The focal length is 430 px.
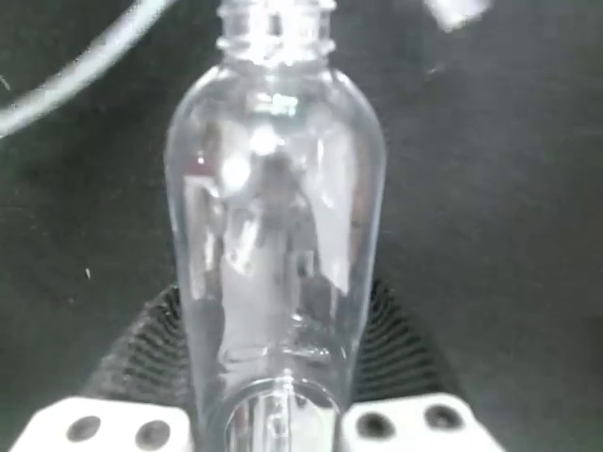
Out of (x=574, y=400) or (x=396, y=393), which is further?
(x=574, y=400)

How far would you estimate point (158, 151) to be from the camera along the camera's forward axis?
0.128 m

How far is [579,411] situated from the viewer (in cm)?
15.0

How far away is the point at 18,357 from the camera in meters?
0.152

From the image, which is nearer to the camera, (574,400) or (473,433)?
(473,433)

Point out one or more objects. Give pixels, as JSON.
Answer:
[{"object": "clear bottle", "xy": [273, 169]}]

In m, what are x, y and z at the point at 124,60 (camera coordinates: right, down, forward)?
(-0.048, -0.045, 0.120)

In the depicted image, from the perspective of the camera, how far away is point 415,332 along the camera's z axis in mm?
119

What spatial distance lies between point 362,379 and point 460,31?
9.4cm

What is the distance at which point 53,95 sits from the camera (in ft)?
0.406

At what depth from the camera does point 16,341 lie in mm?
150

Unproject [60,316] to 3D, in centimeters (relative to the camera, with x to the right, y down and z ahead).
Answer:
(-8.0, 3.3, 14.6)

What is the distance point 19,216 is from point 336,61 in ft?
0.359

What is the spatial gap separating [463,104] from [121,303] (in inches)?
4.86

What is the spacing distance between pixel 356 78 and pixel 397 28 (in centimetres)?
1.6

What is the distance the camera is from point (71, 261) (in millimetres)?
140

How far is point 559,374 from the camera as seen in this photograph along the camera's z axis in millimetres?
146

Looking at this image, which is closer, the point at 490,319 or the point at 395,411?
the point at 395,411
